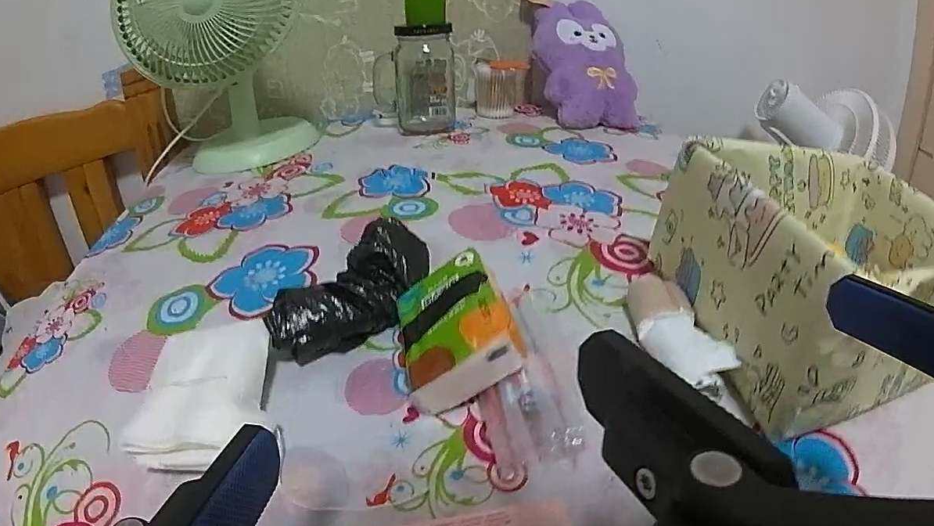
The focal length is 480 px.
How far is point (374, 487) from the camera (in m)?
0.19
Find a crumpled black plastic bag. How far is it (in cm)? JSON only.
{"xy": [346, 301], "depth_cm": 25.3}
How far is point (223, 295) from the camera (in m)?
0.30
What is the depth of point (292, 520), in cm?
17.0
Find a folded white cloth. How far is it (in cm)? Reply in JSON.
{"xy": [198, 395], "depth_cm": 19.0}
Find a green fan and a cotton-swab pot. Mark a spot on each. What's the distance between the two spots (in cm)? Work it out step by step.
Green fan: pixel (213, 19), depth ≈ 37.2 cm
Cotton-swab pot: pixel (499, 86), depth ≈ 62.0 cm
Gap in the image plane ≈ 29.4 cm
Depth gap = 62.0 - 37.2 = 24.8 cm
Total distance = √(gap in the image plane² + depth gap²) = √(29.4² + 24.8²) = 38.5 cm
